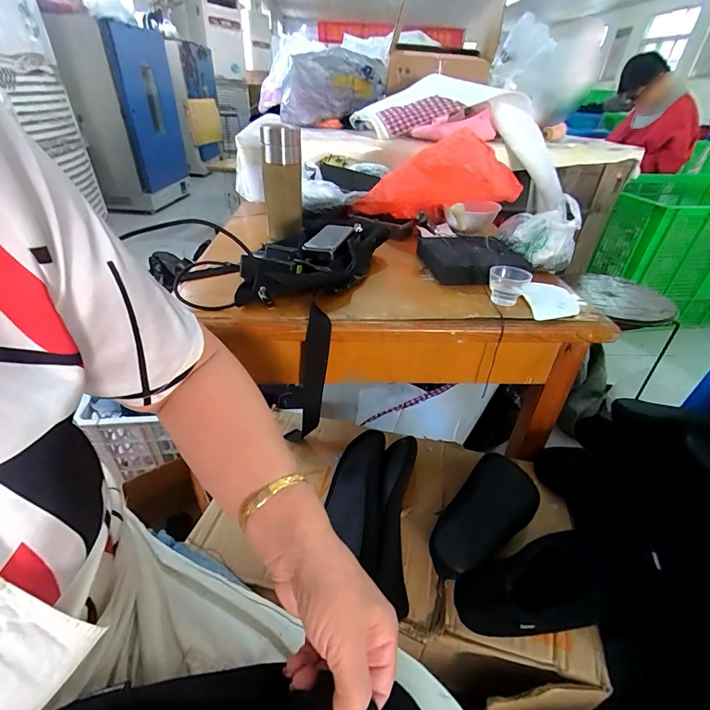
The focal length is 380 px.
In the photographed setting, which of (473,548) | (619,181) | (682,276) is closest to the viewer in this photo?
(473,548)

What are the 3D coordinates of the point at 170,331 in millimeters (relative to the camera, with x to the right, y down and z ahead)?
(-140, -18, 285)

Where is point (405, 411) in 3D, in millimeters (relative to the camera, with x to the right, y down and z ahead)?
(137, 154, 1026)

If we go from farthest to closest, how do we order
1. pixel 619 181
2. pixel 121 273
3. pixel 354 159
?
1. pixel 619 181
2. pixel 354 159
3. pixel 121 273

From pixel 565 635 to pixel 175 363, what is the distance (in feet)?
1.76

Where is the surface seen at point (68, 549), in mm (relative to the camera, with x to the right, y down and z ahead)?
(-154, 105, 204)

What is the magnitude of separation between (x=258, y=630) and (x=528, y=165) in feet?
3.79

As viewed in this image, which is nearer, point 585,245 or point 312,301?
point 312,301

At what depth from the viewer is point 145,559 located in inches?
13.82

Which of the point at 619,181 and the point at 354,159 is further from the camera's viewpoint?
the point at 619,181

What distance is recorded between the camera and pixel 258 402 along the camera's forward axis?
0.34 meters

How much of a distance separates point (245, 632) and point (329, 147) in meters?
1.00

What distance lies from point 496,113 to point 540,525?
0.93m

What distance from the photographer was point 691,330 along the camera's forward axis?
1.58 meters

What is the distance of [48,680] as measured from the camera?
0.637ft

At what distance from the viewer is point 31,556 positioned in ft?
0.60

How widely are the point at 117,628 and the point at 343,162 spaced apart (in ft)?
3.05

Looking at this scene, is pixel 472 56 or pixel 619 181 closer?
pixel 619 181

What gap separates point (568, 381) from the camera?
1.928 feet

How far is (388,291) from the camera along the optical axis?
581mm

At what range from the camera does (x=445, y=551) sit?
47.2 cm

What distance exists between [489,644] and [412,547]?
5.33 inches

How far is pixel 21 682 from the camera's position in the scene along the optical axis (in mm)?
179
